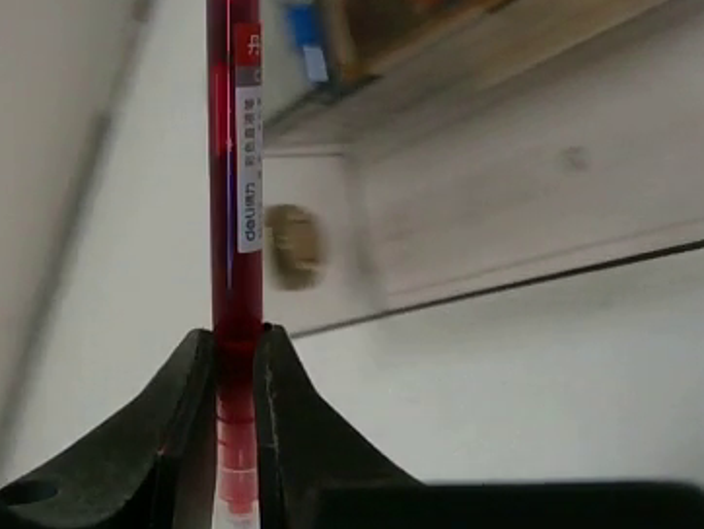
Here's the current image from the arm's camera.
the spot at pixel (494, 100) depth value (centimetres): 27
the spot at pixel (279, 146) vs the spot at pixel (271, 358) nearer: spot at pixel (271, 358)
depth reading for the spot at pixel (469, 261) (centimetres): 29
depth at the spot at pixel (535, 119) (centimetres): 26
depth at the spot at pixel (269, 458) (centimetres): 8
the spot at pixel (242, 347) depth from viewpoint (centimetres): 13
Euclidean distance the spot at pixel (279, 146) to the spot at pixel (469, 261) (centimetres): 12
